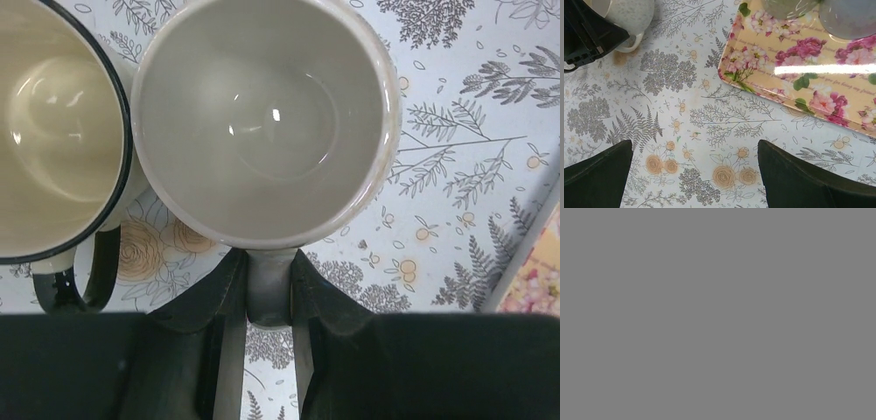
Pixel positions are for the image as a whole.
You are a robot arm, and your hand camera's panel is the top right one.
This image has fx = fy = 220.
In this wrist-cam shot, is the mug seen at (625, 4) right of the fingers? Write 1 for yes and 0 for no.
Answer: 0
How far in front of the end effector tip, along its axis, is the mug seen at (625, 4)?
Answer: 10.7 in.
